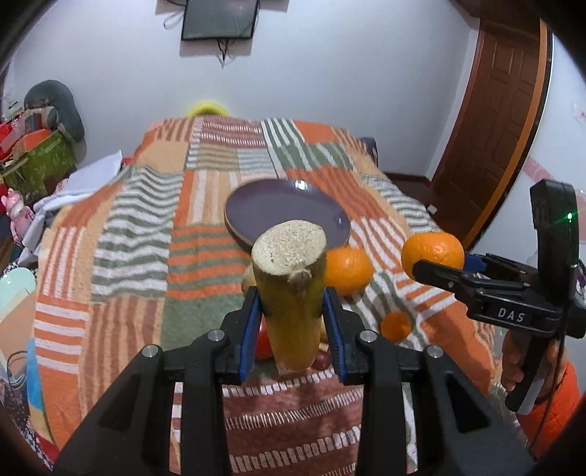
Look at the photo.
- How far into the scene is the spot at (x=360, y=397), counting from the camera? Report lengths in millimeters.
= 161
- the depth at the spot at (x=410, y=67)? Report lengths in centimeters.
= 118.7
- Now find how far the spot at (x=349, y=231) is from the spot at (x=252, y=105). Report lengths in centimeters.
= 122.0
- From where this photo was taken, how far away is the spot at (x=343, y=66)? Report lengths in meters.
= 1.138
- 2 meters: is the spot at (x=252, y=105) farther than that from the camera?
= nope
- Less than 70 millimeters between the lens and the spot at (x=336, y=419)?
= nope
